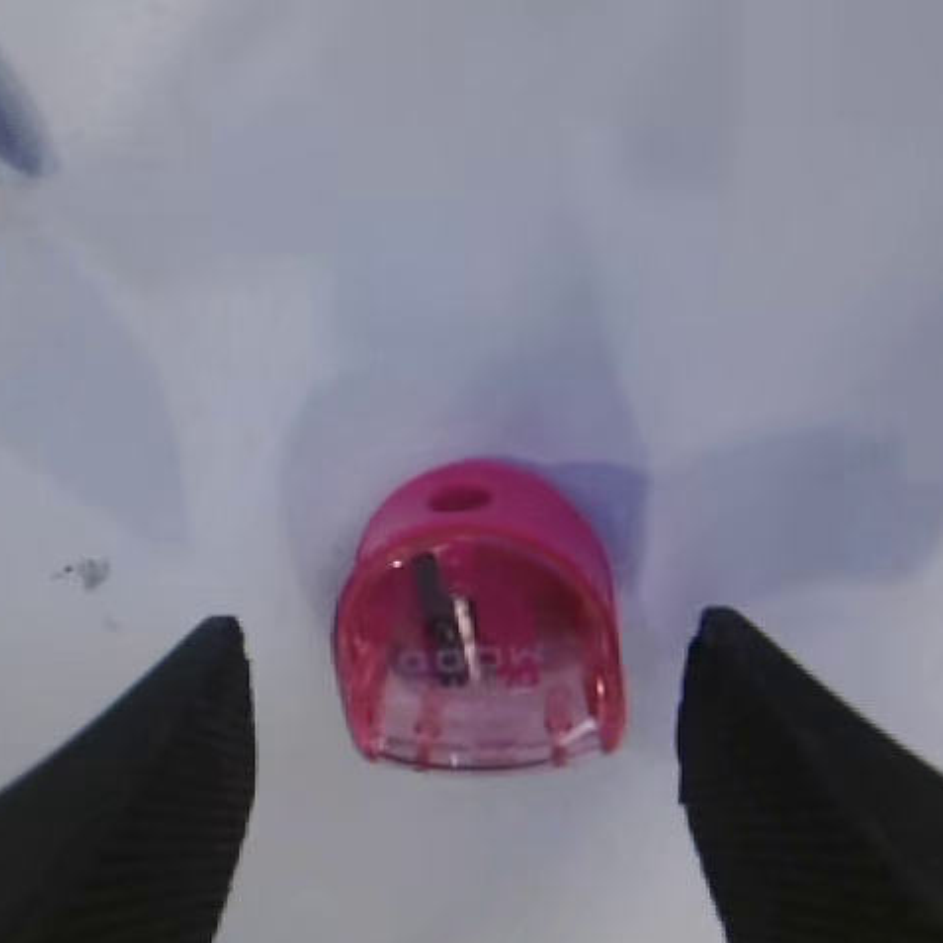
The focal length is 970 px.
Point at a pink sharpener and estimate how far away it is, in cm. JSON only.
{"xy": [475, 651], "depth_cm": 12.2}
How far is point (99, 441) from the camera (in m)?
0.134
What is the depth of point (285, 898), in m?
0.165
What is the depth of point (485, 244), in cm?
11.9
